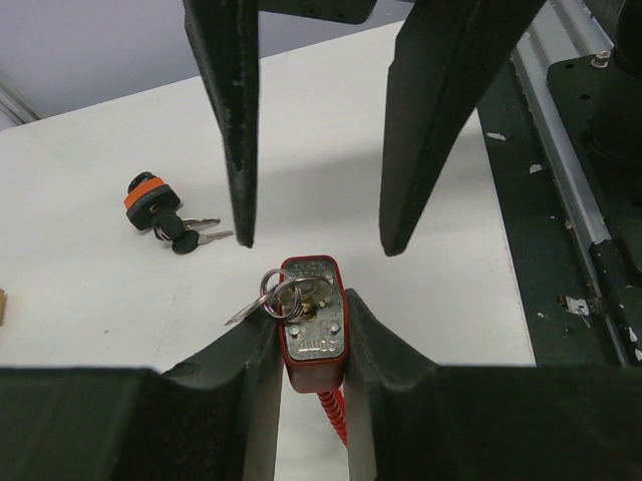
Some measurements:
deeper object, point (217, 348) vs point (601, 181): point (601, 181)
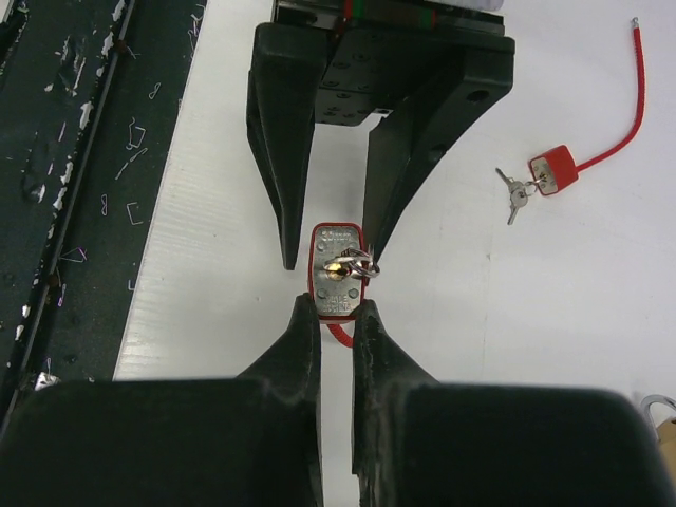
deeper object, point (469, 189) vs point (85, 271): point (469, 189)
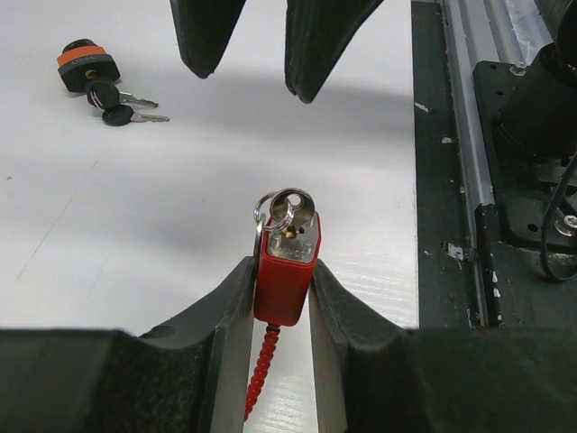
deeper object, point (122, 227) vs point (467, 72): point (467, 72)
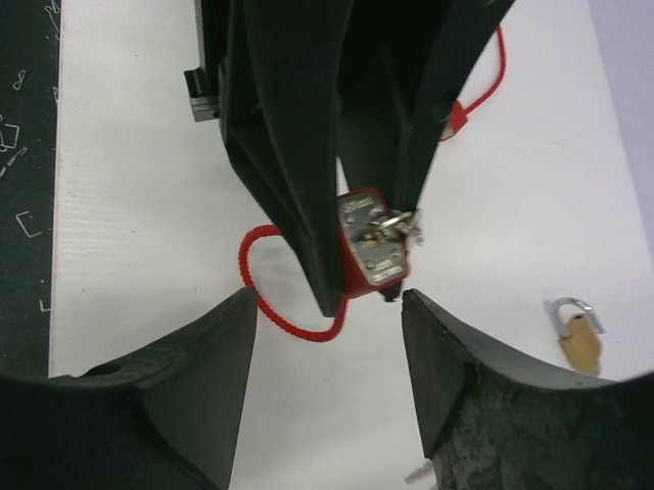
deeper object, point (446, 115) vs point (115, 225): point (115, 225)
